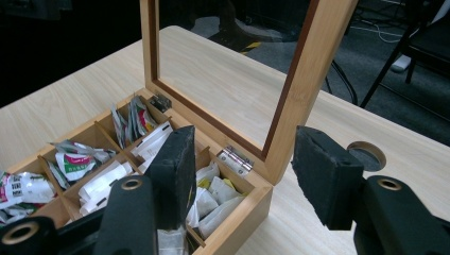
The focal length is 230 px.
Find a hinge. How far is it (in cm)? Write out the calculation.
Location: (238, 162)
Opposite edges: (230, 167), (241, 153)
Size in pixels = √((241 − 230)² + (167 − 153)²) = 18 px
Real size ≈ 1.9 cm
Distance from the camera = focal length × real size / size in pixels = 230 × 1.9 / 18 = 24.3 cm
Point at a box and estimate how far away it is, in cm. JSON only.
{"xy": [219, 135], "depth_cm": 25.2}
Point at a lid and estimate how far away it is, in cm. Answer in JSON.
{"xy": [238, 92], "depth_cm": 22.5}
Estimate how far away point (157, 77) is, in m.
0.31
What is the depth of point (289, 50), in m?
0.17
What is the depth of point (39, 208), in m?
0.22
